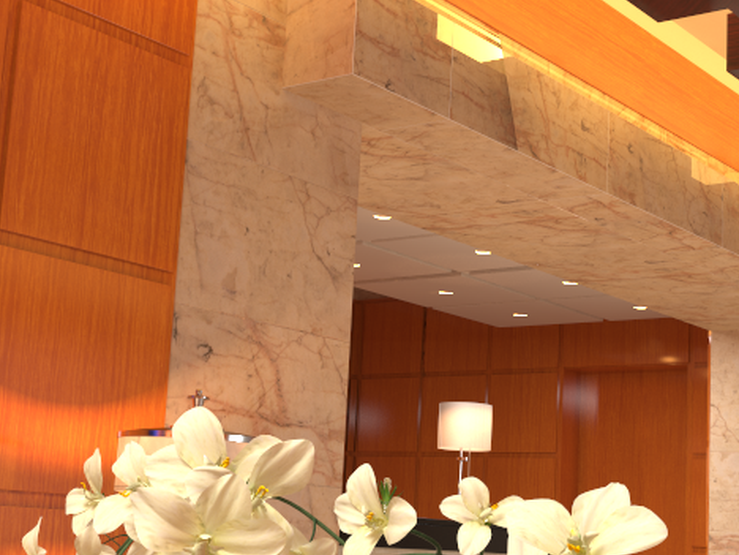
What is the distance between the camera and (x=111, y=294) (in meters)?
4.71

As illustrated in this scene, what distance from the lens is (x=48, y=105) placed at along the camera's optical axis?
4552 millimetres

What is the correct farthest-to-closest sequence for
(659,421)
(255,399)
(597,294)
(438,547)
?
(659,421), (597,294), (255,399), (438,547)

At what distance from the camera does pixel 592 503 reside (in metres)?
1.07

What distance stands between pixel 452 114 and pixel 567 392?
7.69 metres

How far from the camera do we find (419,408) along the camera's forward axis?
1409cm

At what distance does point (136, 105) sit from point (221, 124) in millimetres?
475

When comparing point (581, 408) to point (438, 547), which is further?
point (581, 408)

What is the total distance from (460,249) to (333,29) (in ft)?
13.3

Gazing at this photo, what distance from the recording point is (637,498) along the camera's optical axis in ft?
42.1

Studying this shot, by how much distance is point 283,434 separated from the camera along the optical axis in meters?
5.41

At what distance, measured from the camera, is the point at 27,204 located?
4.45 metres

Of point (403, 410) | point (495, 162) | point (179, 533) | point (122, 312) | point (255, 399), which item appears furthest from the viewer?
point (403, 410)

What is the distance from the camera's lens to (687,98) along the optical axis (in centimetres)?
854

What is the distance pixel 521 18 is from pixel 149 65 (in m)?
2.67

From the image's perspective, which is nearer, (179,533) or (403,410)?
(179,533)

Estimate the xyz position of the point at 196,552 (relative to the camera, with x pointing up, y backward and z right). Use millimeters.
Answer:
(-213, -1083, -134)

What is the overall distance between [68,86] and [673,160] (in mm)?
3914

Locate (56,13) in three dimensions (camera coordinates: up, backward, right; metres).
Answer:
(0.87, -4.63, -1.03)

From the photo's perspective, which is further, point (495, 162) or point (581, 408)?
point (581, 408)

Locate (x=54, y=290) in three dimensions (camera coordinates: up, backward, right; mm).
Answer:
(-41, -4516, -1017)

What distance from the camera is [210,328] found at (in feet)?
16.8

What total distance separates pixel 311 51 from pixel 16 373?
6.07ft
